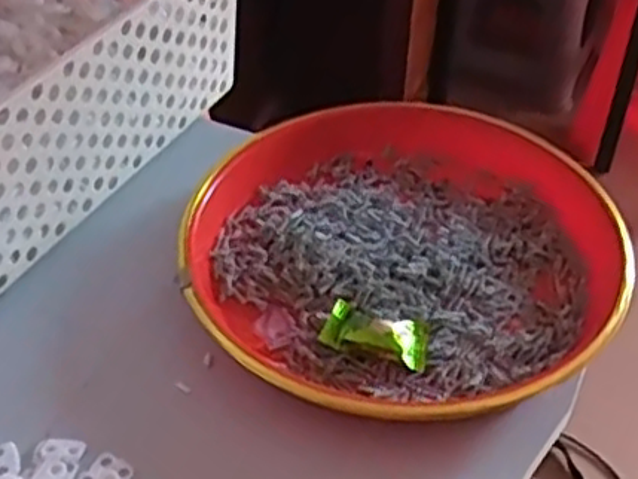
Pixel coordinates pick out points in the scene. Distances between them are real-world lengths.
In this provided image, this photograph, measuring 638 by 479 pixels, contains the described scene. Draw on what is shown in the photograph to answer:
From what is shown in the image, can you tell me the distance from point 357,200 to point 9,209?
0.612 ft

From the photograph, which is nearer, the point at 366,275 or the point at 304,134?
the point at 366,275

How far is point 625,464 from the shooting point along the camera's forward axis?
6.481 ft

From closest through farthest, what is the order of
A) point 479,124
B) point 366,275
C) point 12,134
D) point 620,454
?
point 12,134, point 366,275, point 479,124, point 620,454

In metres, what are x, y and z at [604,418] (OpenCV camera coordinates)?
(0.634, 0.398, 1.980)

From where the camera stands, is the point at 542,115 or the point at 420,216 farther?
the point at 542,115

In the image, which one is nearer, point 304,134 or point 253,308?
point 253,308

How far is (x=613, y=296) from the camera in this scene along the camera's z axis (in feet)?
1.41

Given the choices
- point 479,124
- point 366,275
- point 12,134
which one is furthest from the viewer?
point 479,124

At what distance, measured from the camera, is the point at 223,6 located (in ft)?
1.72

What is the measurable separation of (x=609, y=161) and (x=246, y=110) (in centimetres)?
73.3

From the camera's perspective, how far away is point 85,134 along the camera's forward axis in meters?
0.46

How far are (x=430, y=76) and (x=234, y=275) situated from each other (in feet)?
4.67

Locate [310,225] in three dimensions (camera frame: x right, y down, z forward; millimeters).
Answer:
(-5, -8, 479)

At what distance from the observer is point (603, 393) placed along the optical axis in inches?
77.24

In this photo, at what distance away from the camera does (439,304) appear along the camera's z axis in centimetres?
43.9

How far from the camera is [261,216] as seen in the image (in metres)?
0.49

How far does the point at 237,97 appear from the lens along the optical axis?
1.87m

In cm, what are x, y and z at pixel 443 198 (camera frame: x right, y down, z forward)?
(7.1, -2.3, 50.3)

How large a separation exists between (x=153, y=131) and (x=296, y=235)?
0.12 m

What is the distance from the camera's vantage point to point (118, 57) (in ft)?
1.50

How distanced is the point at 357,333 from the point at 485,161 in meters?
0.16

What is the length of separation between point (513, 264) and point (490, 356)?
0.07 meters
